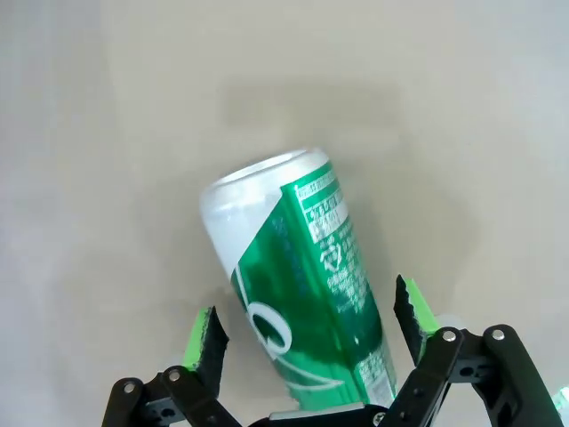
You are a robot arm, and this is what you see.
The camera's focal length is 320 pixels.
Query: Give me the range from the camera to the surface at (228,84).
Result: Around 0.131 metres.
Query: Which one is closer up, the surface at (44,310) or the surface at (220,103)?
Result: Pretty sure it's the surface at (220,103).
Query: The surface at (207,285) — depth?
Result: Its depth is about 0.154 metres.
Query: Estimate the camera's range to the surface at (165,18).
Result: I'd say 0.121 metres.
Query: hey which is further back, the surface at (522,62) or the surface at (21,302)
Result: The surface at (21,302), by depth.
